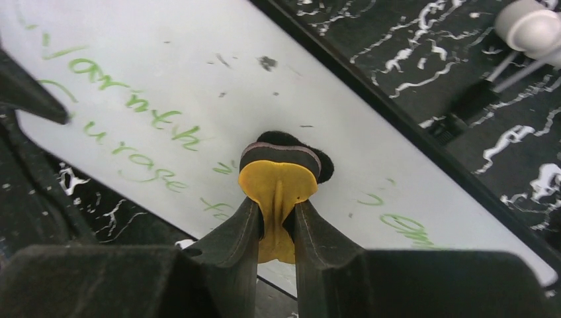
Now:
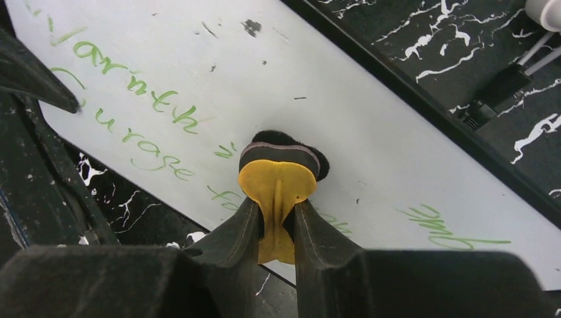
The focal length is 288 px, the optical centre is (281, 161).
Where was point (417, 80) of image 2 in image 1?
[398, 94]
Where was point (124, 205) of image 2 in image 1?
[110, 214]
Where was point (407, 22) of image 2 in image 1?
[389, 35]
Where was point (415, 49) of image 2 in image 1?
[395, 62]
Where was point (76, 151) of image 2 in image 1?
[57, 160]
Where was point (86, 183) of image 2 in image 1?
[68, 192]
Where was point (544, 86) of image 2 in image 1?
[510, 99]
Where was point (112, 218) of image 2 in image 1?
[97, 227]
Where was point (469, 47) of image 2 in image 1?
[445, 61]
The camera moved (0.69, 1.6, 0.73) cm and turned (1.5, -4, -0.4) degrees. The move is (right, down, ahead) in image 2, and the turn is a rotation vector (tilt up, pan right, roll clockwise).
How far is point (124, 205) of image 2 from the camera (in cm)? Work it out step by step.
Same point in image 1: (110, 214)
Lens distortion: small
Without the rotation = (110, 214) rotated by (-1.5, 4, 0.4) degrees = (135, 219)
Parallax in y = 219 - 205 = 14 px
Pixels from centre = 219 - 161 = 58 px
Depth = (focal length * move down - pixels from centre * move ahead) / parallax = (288 * 1.6 - 58 * 0.73) / 14 = (460.8 - 42.34) / 14 = 418.46 / 14 = 29.9 cm
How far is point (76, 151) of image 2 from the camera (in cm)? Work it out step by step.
Same point in image 1: (57, 160)
Lens distortion: small
Without the rotation = (57, 160) rotated by (-1.5, 4, 0.4) degrees = (88, 166)
Parallax in y = 166 - 151 = 15 px
Pixels from centre = 166 - 161 = 5 px
Depth = (focal length * move down - pixels from centre * move ahead) / parallax = (288 * 1.6 - 5 * 0.73) / 15 = (460.8 - 3.65) / 15 = 457.15 / 15 = 30.5 cm
